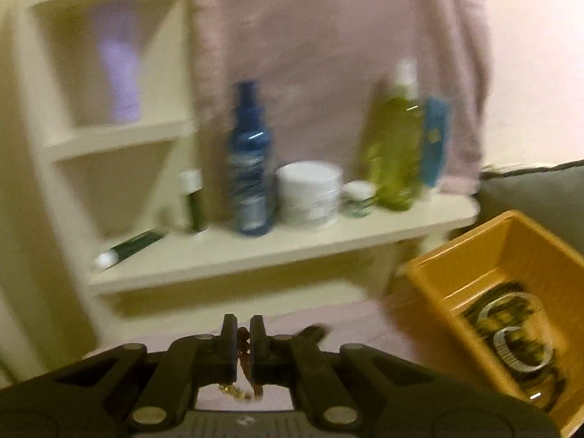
Query: Where should a highlight box go to cover the orange tray at (509, 248), left or right?
Result: Right.
Query: If you were aiming the camera, would you swing it left or right to put the orange tray at (509, 248) dead centre?
Result: Right.
